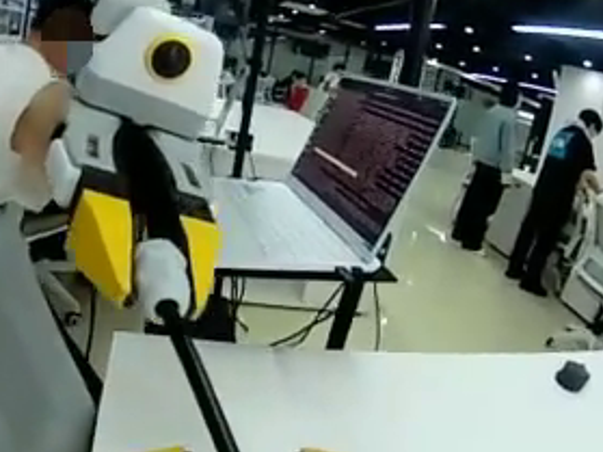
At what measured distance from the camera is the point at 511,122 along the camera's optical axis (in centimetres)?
364.6

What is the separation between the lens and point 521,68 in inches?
209.62

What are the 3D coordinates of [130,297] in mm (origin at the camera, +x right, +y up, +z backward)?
(-68, -28, -173)

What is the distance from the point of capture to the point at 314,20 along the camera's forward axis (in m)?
4.714

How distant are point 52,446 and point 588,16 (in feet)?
17.826

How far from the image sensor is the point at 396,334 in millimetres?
2301

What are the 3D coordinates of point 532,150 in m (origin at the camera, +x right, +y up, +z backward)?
(3.100, 1.031, -5.489)

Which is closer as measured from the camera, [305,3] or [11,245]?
[11,245]

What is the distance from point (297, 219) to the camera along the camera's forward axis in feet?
2.336

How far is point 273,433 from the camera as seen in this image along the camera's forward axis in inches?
18.58

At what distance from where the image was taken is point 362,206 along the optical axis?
0.649 metres

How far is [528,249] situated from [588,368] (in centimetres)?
296.1

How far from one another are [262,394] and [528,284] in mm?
3465

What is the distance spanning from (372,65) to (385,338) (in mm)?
3436

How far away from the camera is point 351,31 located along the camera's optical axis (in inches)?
186.43

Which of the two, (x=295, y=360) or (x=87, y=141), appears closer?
(x=87, y=141)

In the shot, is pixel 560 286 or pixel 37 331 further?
pixel 560 286
